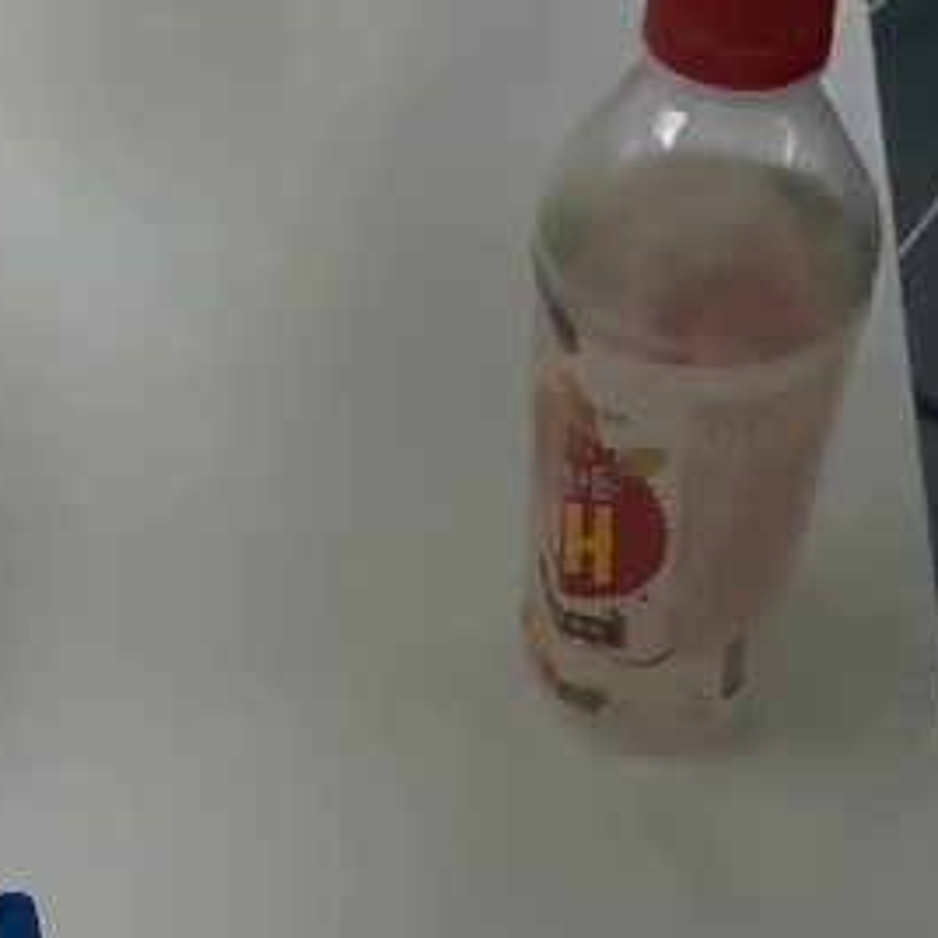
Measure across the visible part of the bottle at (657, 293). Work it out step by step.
Actual size ≈ 6.4 cm
Edges: (532, 257), (851, 350)
Apparent size = √((851 - 532)² + (350 - 257)²) = 332 px
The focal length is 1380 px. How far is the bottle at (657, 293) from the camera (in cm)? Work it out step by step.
Distance = focal length · actual size / apparent size = 1380 · 6.4 / 332 = 26.6 cm
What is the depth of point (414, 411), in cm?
43.8
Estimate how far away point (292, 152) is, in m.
0.522
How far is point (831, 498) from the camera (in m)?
0.418
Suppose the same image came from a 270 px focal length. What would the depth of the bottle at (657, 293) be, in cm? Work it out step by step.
Distance = focal length · actual size / apparent size = 270 · 6.4 / 332 = 5.2 cm
